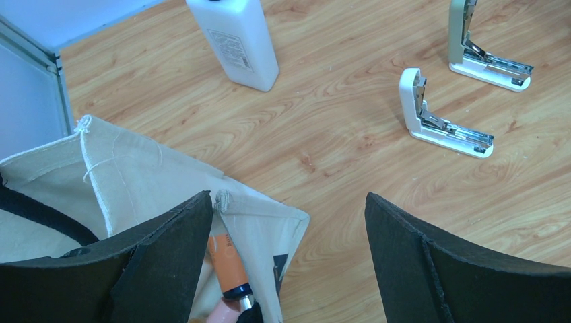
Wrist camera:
Determine whether the gripper is lined up with the white bottle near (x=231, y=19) to a tolerance of 37 mm. Return a boolean.
false
Estimate how far the stapler near (x=475, y=63) sits to the left or right of the gripper tips.
257 mm right
What is the lateral distance, with direction, from the gripper tips to the cloth bag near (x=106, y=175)?
113 mm left
